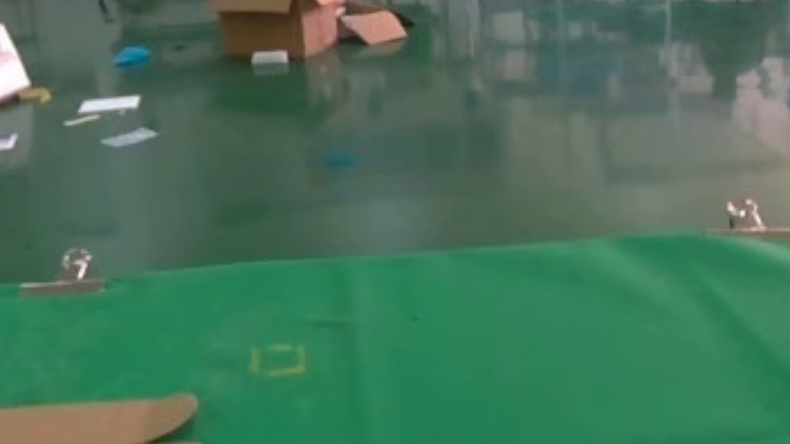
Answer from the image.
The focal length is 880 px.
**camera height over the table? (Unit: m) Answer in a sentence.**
The camera is at 0.354 metres.

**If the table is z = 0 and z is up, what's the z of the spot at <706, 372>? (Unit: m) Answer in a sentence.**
Its height is 0.000 metres.

